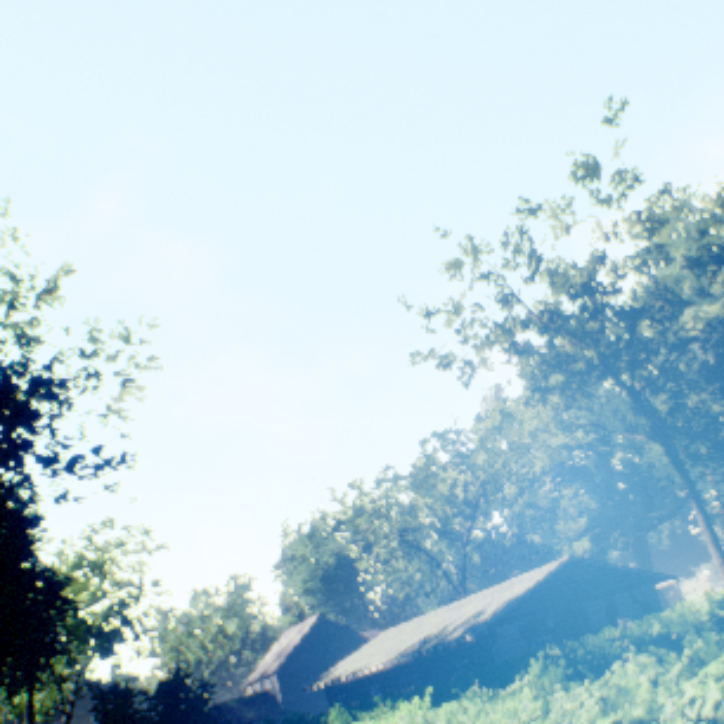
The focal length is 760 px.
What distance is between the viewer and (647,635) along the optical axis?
24.1m

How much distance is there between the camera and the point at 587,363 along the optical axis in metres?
38.5

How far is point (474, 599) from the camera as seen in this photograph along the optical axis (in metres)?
38.1

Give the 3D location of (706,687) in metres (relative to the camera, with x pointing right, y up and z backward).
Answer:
(2.96, -2.81, -5.82)

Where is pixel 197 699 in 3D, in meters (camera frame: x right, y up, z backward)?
(-5.59, -12.00, -26.76)

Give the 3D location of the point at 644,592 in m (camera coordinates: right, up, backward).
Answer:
(13.89, -11.36, -34.19)

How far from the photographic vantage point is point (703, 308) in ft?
205

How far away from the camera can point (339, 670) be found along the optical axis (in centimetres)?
4407

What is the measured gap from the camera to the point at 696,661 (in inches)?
257

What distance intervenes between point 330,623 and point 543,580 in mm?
45530

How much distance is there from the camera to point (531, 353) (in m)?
39.9

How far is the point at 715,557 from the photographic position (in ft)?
121

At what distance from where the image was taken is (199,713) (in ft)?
87.4
